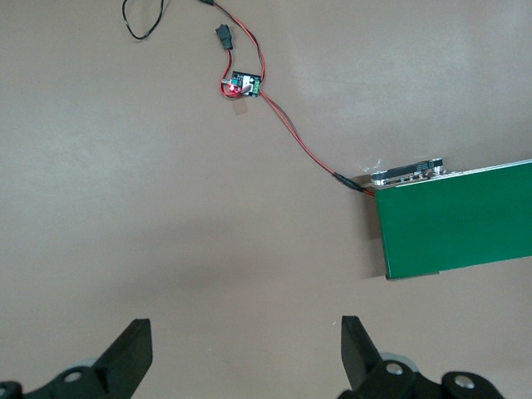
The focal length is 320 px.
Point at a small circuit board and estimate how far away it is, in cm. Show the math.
Position in the image: (241, 81)
Opposite edges: (230, 81), (258, 87)
Span in the image = sqrt((258 - 230)**2 + (87 - 81)**2) = 29 px
True span ~ 4.9 cm
Depth = focal length * true span / span in the image = 320 * 4.9 / 29 = 54.1 cm
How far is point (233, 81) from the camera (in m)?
0.540
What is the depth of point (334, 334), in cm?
61.5
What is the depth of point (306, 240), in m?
0.589
